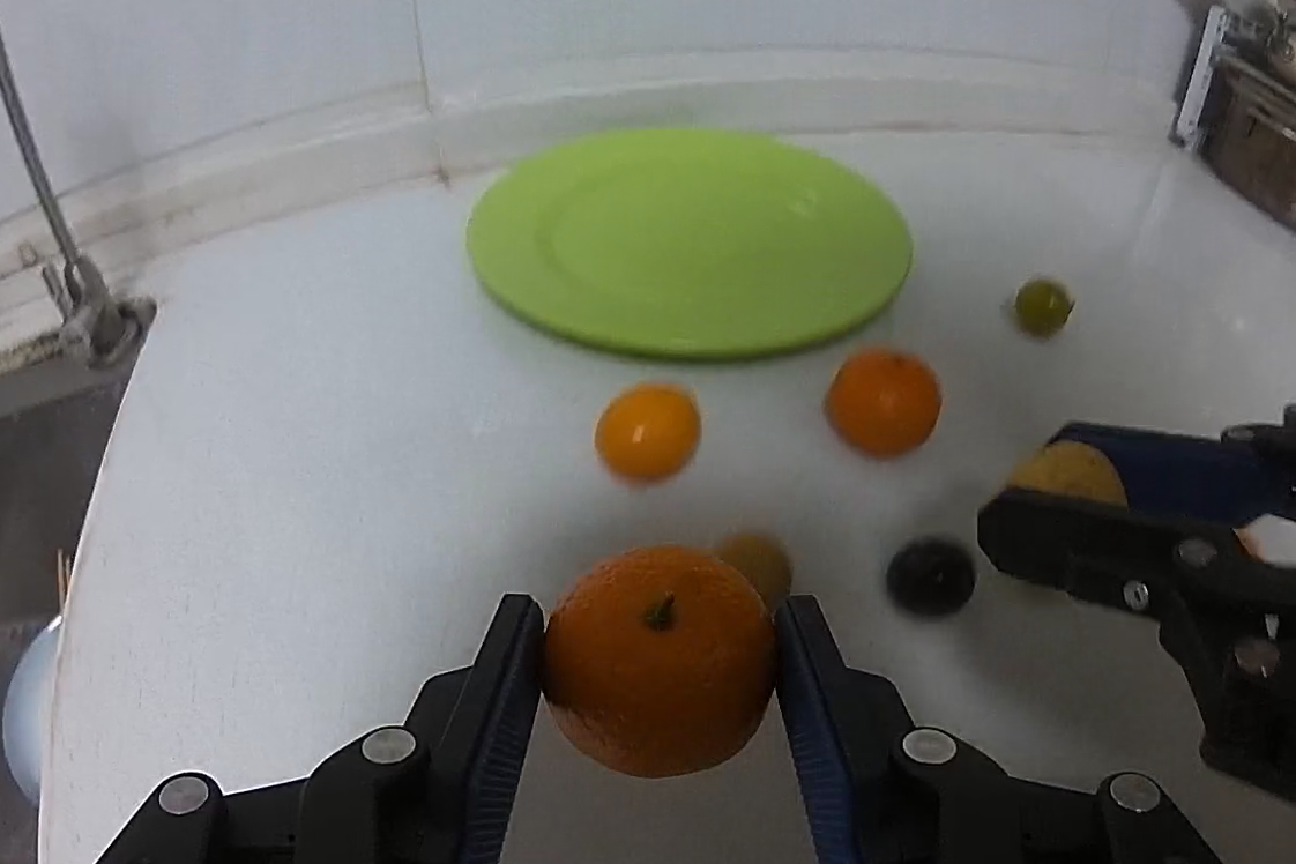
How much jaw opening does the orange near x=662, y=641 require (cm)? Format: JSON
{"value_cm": 3.6}
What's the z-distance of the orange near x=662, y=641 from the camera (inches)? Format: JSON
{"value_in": 3.9}
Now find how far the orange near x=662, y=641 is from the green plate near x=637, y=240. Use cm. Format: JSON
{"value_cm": 27.7}
